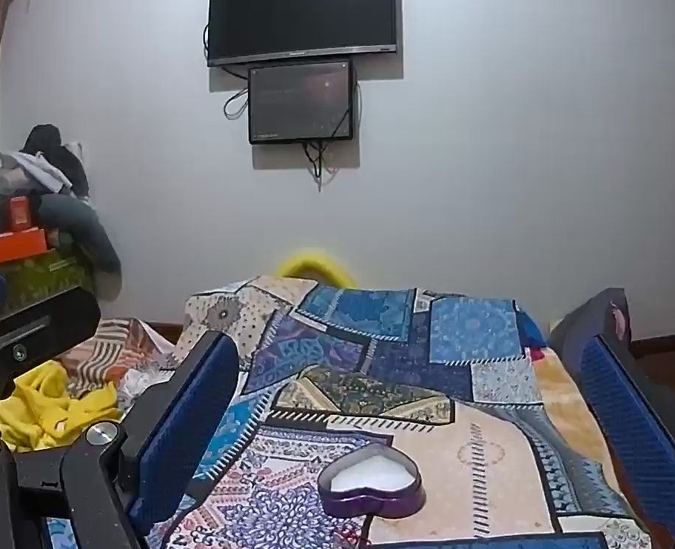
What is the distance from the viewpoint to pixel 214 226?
1786 mm

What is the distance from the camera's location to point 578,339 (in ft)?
4.776

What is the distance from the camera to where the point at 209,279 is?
72.79 inches

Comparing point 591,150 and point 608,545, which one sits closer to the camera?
point 608,545

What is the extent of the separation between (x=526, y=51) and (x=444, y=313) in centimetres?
109.0

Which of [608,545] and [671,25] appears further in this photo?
[671,25]

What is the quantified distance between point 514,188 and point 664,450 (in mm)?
1650

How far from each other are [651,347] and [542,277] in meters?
0.663

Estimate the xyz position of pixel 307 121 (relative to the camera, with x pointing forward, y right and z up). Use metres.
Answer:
(1.548, -0.114, 0.533)

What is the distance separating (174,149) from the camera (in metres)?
1.728

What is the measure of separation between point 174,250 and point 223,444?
4.773ft

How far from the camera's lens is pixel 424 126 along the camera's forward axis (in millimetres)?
1563

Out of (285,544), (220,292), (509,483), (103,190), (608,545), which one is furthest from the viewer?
(103,190)

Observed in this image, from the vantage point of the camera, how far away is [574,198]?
1.545m

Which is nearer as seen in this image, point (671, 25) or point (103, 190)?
point (671, 25)

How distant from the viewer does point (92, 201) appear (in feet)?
6.050

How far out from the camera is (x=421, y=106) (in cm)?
154.5

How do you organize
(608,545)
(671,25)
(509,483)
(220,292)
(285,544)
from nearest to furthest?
(608,545), (285,544), (509,483), (220,292), (671,25)

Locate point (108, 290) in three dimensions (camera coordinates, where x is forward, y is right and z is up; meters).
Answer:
(1.939, -1.066, -0.099)

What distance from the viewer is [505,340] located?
34.97 inches

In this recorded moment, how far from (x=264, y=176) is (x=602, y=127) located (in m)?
1.310

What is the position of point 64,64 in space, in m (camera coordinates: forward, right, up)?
(1.710, -1.332, 0.910)

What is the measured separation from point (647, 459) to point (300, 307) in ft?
3.139
